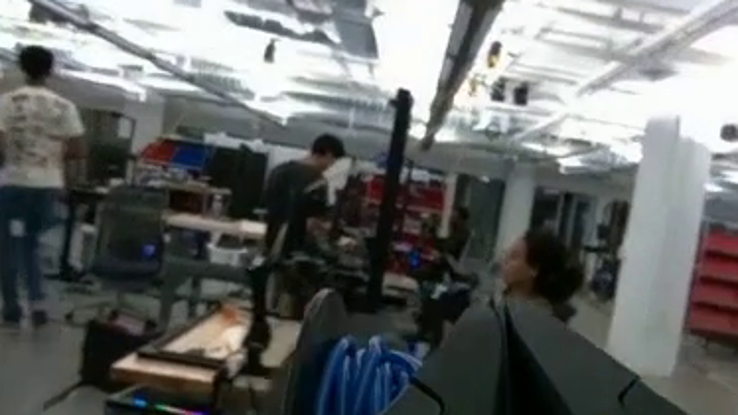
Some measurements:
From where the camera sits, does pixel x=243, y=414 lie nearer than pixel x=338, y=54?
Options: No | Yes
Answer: Yes
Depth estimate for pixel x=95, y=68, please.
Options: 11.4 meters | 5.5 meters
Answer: 5.5 meters
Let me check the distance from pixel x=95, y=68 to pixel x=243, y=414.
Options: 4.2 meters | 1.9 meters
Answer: 4.2 meters
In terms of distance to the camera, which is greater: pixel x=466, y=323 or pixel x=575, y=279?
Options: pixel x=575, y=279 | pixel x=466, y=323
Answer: pixel x=575, y=279
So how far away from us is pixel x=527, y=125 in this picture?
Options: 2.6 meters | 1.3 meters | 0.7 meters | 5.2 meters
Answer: 5.2 meters
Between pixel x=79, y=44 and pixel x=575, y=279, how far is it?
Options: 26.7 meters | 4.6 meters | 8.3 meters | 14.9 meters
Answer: 4.6 meters
